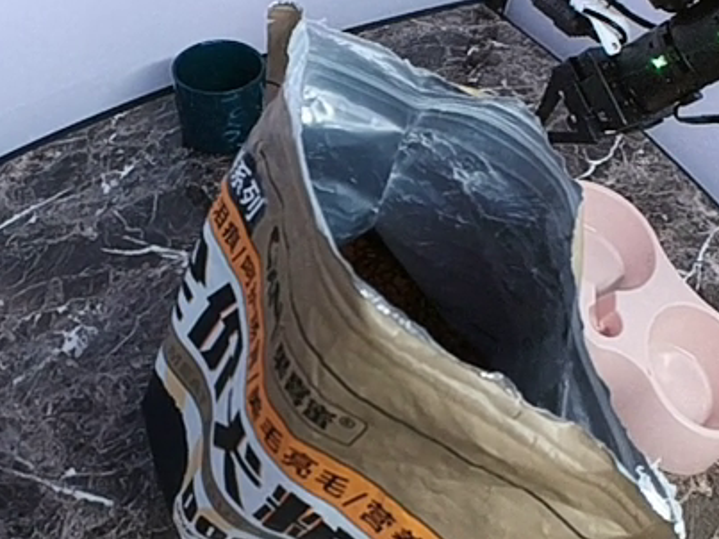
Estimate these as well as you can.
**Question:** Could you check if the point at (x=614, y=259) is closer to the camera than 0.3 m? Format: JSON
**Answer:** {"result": false}

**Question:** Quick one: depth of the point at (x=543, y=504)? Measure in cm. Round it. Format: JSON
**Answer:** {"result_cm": 15}

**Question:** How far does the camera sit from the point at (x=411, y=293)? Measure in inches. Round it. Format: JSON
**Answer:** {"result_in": 13}

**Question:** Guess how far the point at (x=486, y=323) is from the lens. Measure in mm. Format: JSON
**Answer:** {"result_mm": 302}

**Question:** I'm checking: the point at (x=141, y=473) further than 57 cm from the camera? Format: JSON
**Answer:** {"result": false}

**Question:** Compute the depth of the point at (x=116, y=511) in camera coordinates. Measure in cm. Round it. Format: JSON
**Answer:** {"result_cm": 39}

